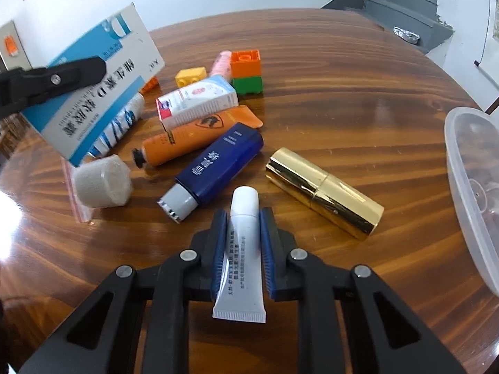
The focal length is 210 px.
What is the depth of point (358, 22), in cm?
44.8
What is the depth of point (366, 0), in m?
1.271
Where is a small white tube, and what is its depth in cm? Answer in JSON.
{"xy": [242, 249], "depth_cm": 9.8}
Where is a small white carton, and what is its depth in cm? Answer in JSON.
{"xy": [197, 102], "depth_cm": 18.4}
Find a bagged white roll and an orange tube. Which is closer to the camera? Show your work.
Bagged white roll: pixel (102, 185), depth ~ 12.9 cm
Orange tube: pixel (194, 139), depth ~ 16.7 cm
Compare the depths: 12.9 < 16.7
Closer to the camera: bagged white roll
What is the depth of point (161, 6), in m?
1.443
